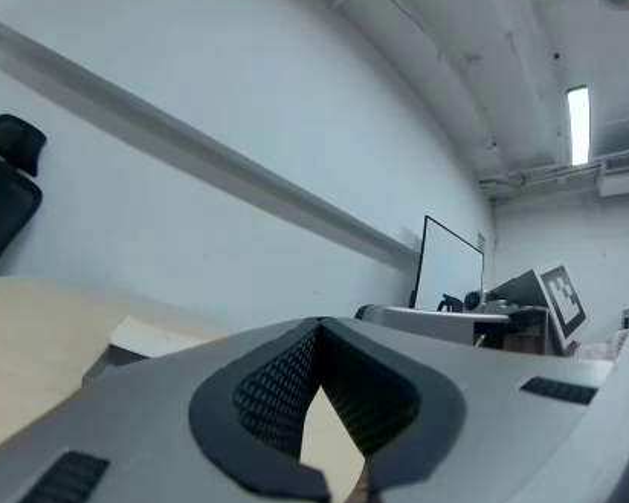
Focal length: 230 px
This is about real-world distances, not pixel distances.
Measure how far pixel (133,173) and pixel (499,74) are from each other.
The distance is about 3128mm.
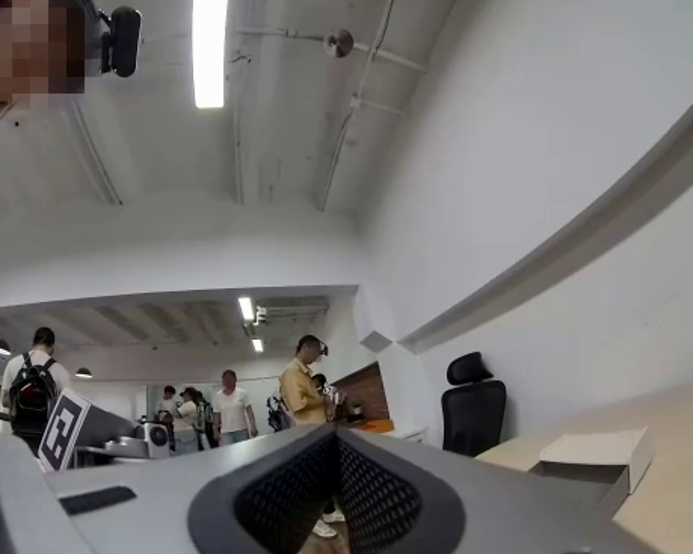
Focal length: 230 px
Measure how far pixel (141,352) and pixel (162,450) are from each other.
The distance is about 7841mm.
